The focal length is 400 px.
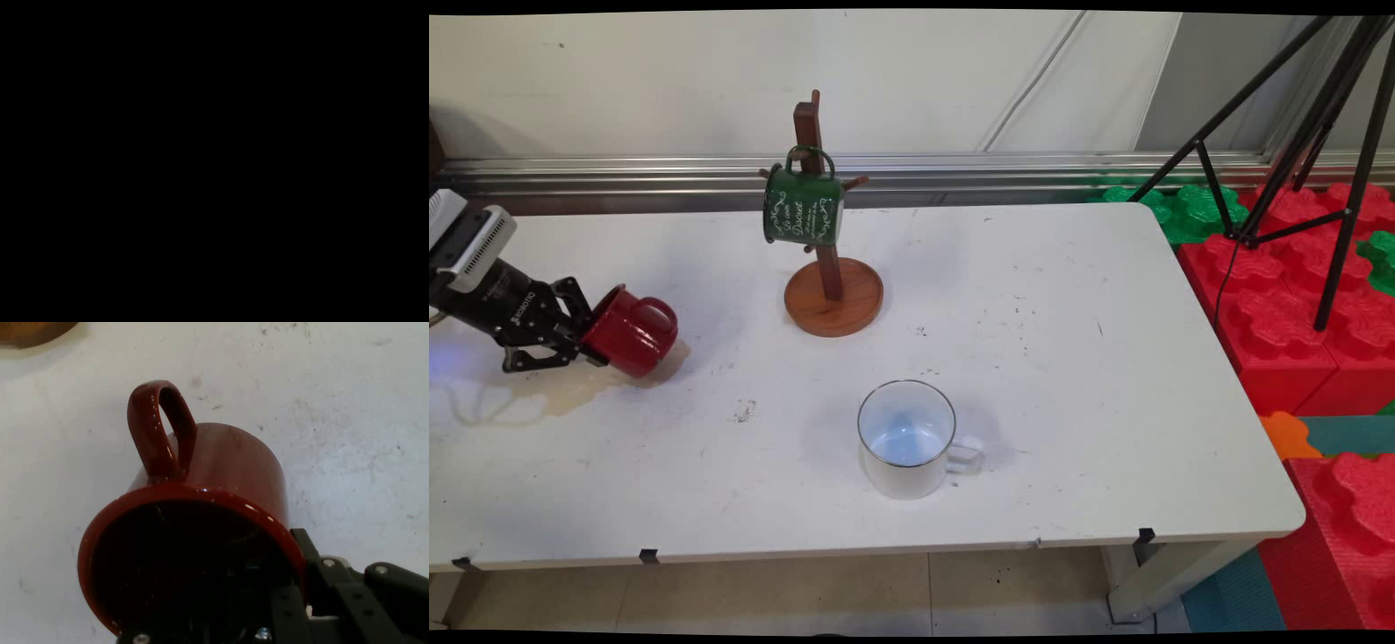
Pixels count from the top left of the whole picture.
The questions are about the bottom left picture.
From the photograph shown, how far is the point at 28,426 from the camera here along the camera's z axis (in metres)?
0.317

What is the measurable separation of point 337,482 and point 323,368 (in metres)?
0.082

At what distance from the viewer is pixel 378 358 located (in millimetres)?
280

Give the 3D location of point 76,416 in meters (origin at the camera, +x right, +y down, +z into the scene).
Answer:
(-0.105, -0.051, 0.311)

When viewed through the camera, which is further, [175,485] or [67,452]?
[67,452]

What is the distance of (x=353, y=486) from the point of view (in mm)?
266

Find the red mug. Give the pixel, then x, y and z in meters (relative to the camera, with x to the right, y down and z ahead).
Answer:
(221, 476), at (0.002, -0.002, 0.143)

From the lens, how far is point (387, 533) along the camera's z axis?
0.257m

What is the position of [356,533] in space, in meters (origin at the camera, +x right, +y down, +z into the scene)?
(0.090, 0.033, 0.260)

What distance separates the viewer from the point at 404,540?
254 millimetres

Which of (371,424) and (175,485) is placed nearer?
(175,485)

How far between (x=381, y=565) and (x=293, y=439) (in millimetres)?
153

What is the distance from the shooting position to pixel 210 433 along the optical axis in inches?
7.32

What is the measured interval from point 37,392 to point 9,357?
43mm

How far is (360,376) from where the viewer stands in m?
0.280

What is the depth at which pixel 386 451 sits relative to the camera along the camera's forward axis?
0.267 meters

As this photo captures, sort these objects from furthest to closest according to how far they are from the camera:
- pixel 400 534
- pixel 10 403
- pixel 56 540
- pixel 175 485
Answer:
pixel 10 403, pixel 56 540, pixel 400 534, pixel 175 485

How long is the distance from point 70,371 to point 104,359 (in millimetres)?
29
